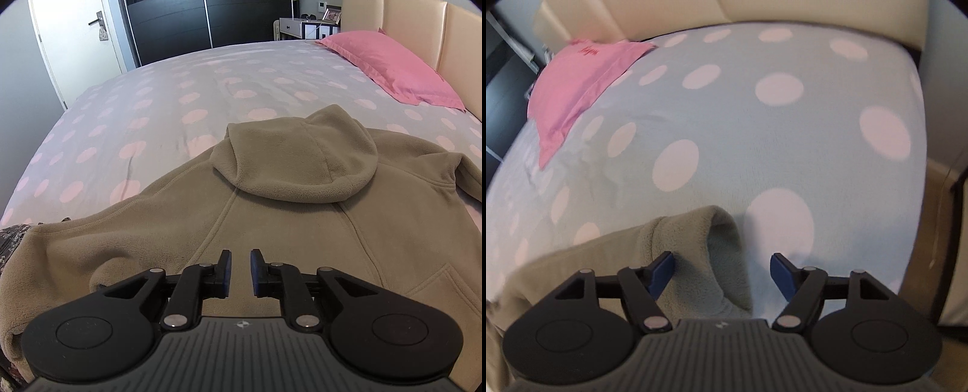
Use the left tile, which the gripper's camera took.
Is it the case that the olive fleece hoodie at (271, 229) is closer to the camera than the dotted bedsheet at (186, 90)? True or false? true
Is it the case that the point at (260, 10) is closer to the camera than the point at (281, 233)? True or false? false
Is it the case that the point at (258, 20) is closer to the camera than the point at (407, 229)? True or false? false
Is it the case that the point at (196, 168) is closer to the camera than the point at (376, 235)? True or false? false
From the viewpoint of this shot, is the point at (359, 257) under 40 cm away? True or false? true
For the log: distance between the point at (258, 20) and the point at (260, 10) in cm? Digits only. 12.4
